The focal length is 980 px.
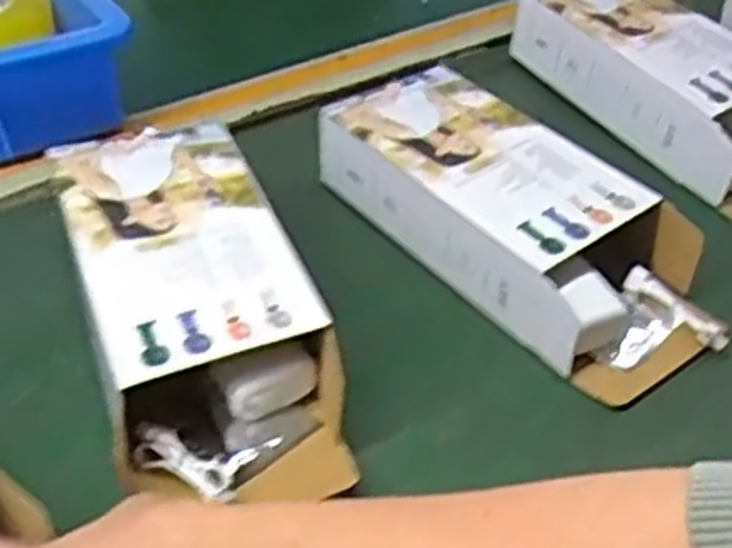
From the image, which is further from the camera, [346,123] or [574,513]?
[346,123]

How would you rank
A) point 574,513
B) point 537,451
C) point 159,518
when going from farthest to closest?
1. point 537,451
2. point 159,518
3. point 574,513

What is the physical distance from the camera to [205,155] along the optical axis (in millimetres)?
569

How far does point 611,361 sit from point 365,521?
241 millimetres

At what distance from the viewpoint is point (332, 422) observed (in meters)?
0.473

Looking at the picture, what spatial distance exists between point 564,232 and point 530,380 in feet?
0.266

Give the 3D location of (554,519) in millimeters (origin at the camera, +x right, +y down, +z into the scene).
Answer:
(56, 74, 285)

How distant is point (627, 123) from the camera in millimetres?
657

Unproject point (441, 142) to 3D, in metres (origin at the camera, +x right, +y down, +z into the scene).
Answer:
(0.045, -0.077, 0.577)

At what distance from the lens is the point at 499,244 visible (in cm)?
51.1

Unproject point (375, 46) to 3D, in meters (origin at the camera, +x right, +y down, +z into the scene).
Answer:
(0.009, -0.170, 0.752)

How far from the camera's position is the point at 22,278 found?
1.873ft

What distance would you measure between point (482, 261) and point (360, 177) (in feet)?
0.350

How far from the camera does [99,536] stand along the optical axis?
1.145 feet

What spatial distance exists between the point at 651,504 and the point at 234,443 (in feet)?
0.856

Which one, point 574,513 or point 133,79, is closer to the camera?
point 574,513

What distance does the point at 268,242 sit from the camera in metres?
0.510

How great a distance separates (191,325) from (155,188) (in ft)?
0.365

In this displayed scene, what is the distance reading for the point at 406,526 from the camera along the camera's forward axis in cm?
30.2

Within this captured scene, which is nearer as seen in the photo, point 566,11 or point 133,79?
point 566,11

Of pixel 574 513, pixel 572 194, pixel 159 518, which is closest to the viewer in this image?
pixel 574 513

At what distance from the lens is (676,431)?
1.577 ft

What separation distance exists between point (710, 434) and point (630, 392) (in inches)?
1.87
